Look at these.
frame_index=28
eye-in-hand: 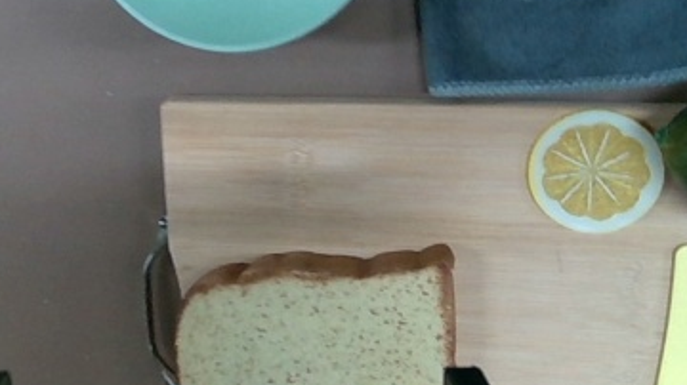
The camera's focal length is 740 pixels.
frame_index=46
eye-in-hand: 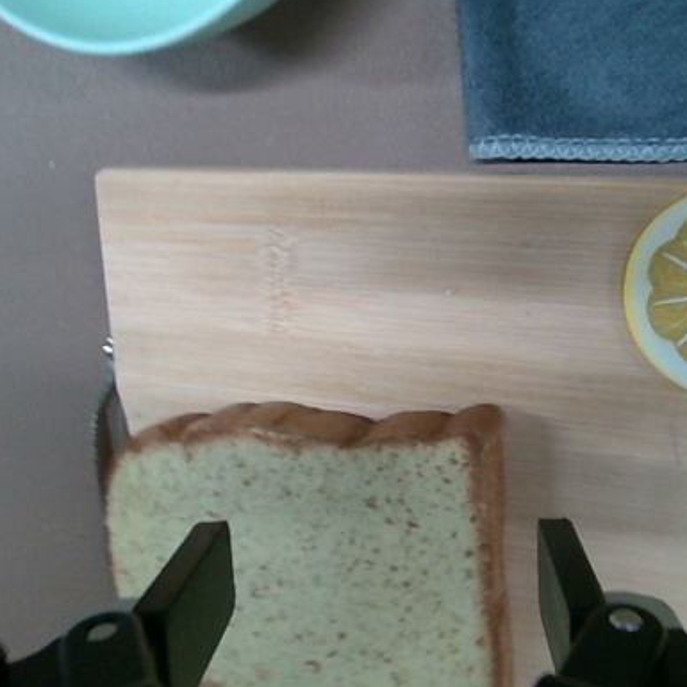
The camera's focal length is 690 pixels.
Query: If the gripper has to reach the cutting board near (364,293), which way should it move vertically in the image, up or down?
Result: up
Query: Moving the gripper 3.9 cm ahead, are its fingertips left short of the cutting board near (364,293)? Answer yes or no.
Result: Yes
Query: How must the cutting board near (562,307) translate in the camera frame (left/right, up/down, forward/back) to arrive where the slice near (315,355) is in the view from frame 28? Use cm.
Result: left by 11.8, down by 2.7, forward by 1.2
